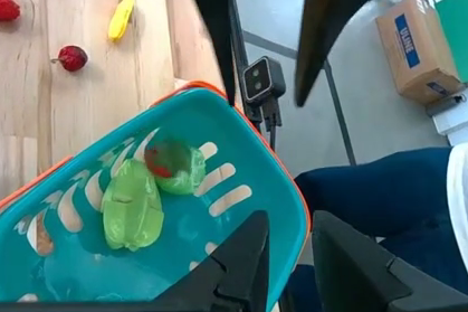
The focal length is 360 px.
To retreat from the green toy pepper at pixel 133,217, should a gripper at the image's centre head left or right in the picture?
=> Right
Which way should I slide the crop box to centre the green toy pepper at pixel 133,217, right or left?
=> Left
